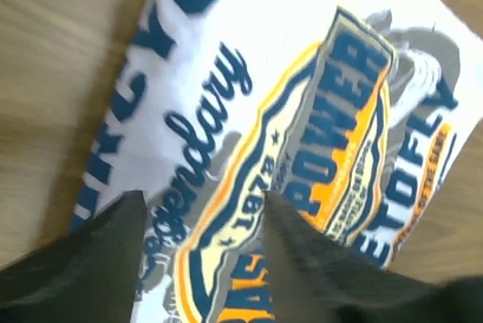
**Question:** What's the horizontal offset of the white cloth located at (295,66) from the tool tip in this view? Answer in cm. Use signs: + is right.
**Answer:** +3.9

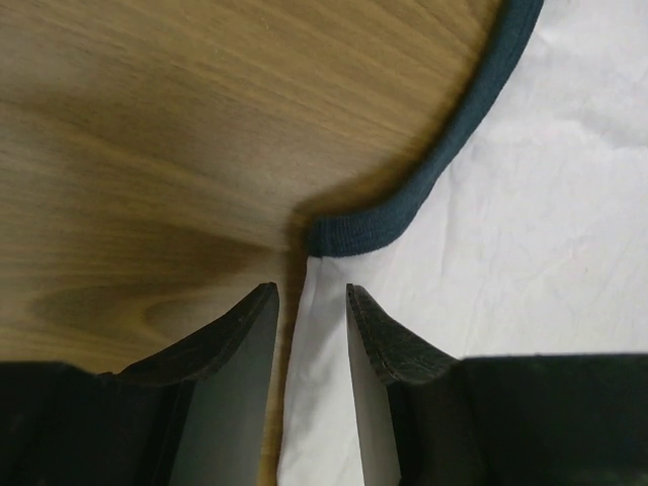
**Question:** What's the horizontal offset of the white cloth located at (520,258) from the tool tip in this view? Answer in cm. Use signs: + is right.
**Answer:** +12.8

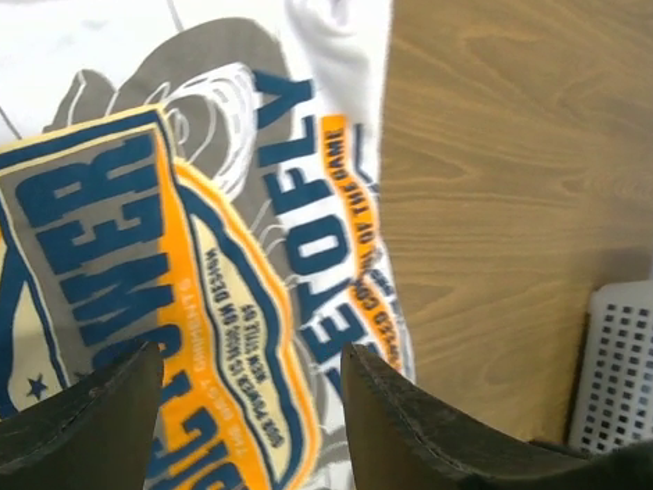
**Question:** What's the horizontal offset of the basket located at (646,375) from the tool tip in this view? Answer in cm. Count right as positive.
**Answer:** +32.2

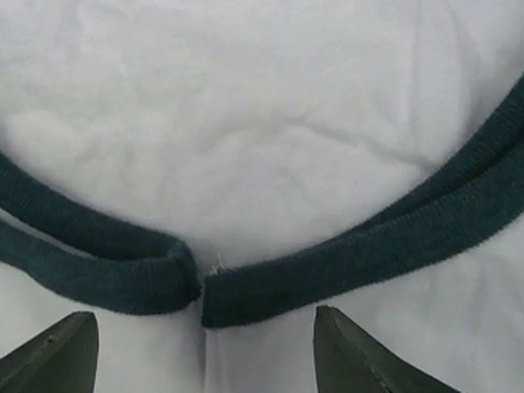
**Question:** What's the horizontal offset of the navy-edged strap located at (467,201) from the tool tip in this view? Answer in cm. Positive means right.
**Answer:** +7.2

